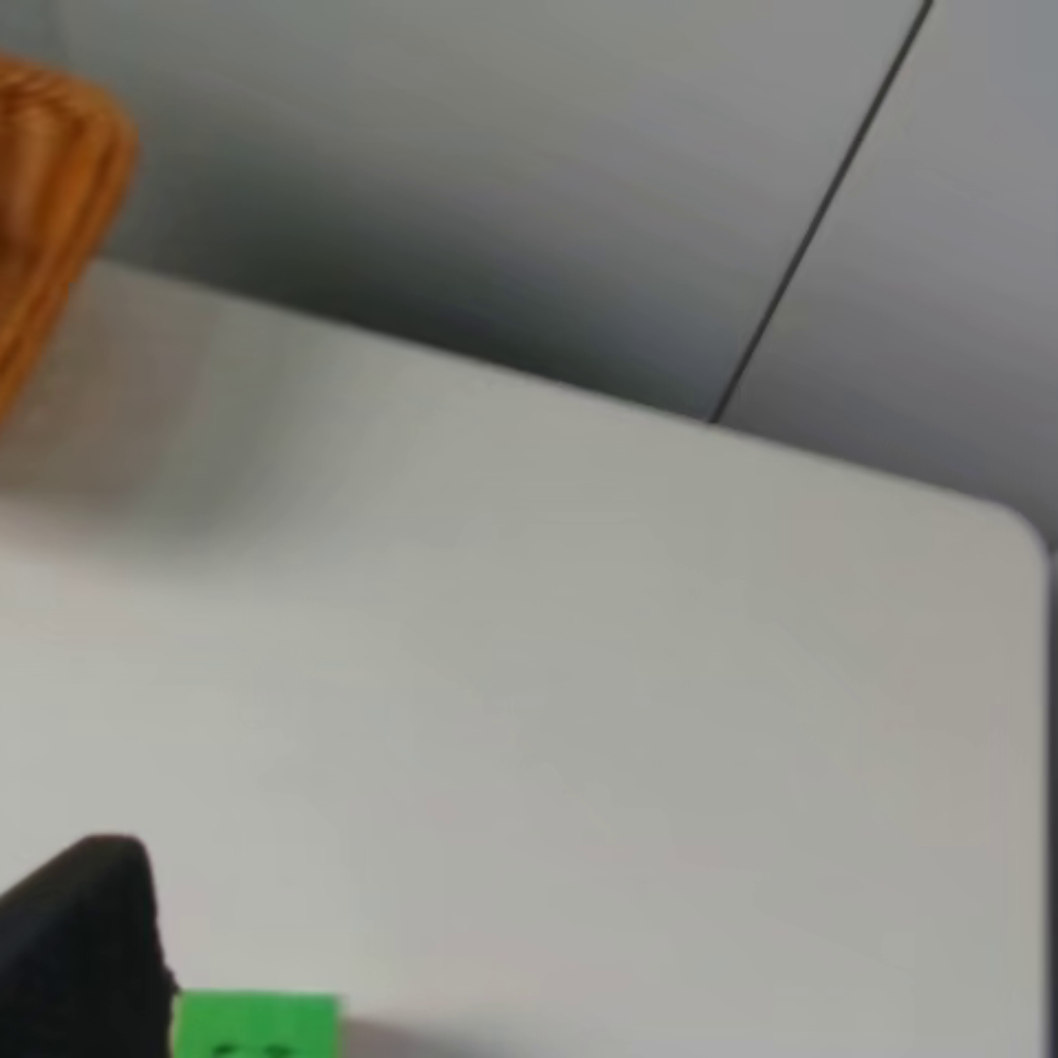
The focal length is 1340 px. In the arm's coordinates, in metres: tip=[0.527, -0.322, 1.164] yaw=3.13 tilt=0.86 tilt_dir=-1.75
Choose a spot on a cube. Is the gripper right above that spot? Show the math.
Cube: at (254, 1028)
Where the gripper would land: below the picture
Gap right in the picture ≈ -0.047 m
Gap up in the picture ≈ 0.022 m
Picture right, in the arm's axes = (cos(yaw), sin(yaw)) = (cos(3.13), sin(3.13)) = (-1.000, 0.012)
Picture up, in the arm's axes = (-sin(yaw), cos(yaw)) = (-0.012, -1.000)
Move = gap right · picture right + gap up · picture up = -0.047 · (-1.000, 0.012) + 0.022 · (-0.012, -1.000) = (0.047, -0.023) m
Goal = tip + move = (0.527, -0.322) + (0.047, -0.023) = (0.574, -0.345) m
Distance to move = √(0.047² + (-0.023)²) = 0.052 m
Lined up (within 0.02 m)? 0.052 ≥ 0.02, so no
